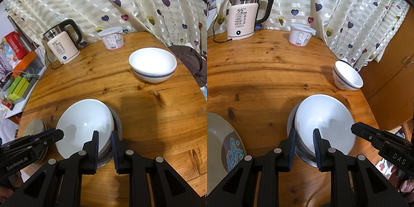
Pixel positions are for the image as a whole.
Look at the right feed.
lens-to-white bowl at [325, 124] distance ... 17.8 cm.
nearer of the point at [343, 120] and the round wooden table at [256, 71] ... The point at [343, 120].
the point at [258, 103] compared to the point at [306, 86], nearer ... The point at [258, 103].
